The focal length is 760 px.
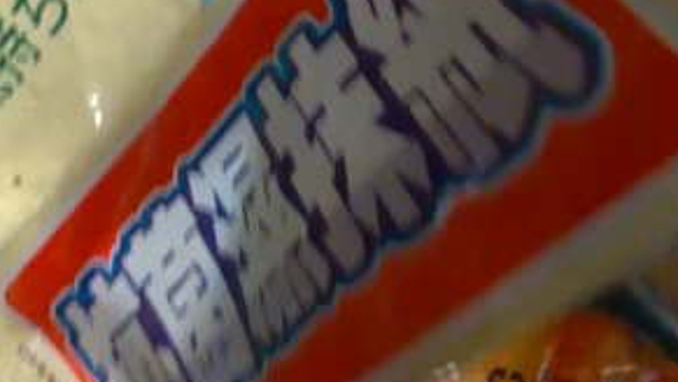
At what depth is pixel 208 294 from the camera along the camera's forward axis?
93 millimetres

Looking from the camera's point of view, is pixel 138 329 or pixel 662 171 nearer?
pixel 662 171

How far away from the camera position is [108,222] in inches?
3.91

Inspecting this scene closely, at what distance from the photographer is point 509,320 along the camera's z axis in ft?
0.257

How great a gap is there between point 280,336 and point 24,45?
49 mm

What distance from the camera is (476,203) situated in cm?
7.6

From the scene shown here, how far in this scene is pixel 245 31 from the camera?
0.282 feet

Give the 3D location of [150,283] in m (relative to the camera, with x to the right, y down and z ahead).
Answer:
(-0.025, 0.012, 0.098)

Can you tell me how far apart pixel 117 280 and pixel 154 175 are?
0.054 feet

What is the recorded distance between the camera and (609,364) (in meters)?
0.090

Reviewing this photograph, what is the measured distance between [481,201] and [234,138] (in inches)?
1.16

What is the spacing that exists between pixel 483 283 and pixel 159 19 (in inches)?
1.90

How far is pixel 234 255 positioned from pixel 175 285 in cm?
1.1

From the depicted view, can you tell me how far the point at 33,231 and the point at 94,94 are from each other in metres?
0.024

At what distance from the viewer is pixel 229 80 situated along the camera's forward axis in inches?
3.46

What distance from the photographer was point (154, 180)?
9.5cm

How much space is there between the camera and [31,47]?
9.2 centimetres

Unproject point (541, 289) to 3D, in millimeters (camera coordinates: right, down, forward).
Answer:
(18, 9, 76)

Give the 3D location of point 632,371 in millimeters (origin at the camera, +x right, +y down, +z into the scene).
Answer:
(31, 20, 91)
